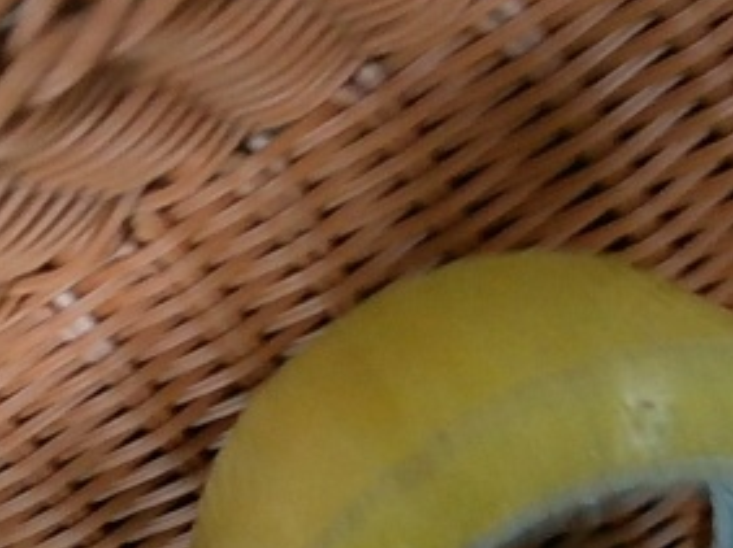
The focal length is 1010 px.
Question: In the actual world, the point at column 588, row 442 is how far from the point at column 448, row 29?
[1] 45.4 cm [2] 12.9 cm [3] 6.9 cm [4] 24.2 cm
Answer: [3] 6.9 cm

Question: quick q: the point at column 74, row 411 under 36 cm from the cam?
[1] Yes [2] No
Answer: [1] Yes

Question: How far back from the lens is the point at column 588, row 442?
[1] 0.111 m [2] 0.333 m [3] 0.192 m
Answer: [1] 0.111 m

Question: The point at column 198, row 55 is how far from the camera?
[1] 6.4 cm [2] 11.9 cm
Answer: [2] 11.9 cm

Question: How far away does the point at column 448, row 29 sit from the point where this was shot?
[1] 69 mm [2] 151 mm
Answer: [2] 151 mm

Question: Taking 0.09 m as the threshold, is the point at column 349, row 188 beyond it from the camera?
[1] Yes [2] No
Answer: [1] Yes

